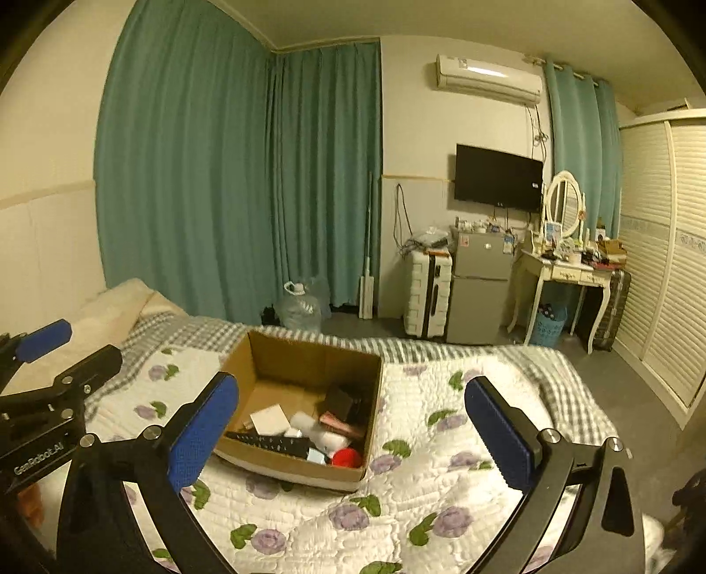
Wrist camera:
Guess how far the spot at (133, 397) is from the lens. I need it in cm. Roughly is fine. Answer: Approximately 36 cm
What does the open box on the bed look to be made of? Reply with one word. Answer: Cardboard
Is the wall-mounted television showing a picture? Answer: No, its screen is dark.
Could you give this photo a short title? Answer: Robot grippers in a bedroom
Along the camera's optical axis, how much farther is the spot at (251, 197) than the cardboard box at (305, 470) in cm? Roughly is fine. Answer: Approximately 160 cm
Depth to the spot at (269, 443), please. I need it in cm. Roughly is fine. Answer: Approximately 31 cm
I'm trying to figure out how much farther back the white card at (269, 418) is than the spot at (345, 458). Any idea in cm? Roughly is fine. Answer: Approximately 8 cm
